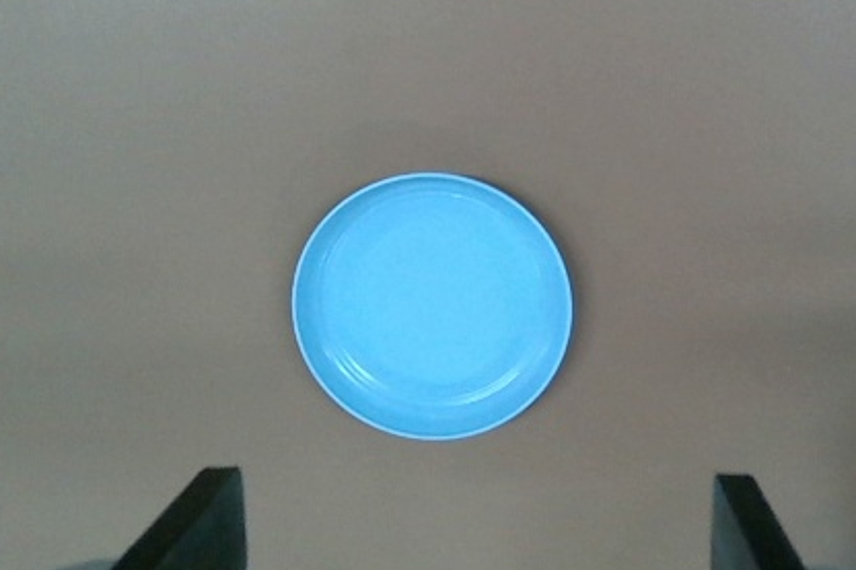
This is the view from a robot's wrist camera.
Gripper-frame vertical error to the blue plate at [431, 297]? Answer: down: 2.2 inches
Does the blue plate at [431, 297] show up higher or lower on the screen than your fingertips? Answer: higher
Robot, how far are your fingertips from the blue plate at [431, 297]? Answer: ~16.5 inches
